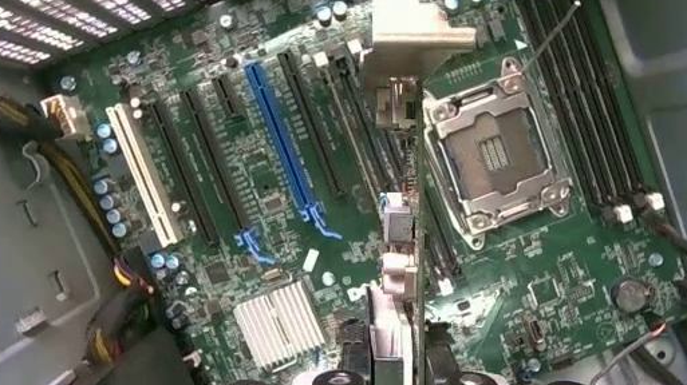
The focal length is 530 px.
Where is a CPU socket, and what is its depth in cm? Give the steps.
Position in the image: (497, 167)
Edges: (468, 89), (518, 217)
Apparent span = √((518 - 468)² + (217 - 89)²) = 137 px
Actual span ≈ 8.2 cm
Depth = focal length · actual span / apparent span = 530 · 8.2 / 137 = 31.7 cm
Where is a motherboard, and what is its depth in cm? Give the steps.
Position in the image: (245, 165)
Edges: (152, 270), (622, 78)
Apparent span = √((622 - 152)² + (270 - 78)²) = 508 px
Actual span ≈ 30.3 cm
Depth = focal length · actual span / apparent span = 530 · 30.3 / 508 = 31.6 cm
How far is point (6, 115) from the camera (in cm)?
23.9
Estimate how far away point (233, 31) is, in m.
0.307
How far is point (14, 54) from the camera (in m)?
0.269
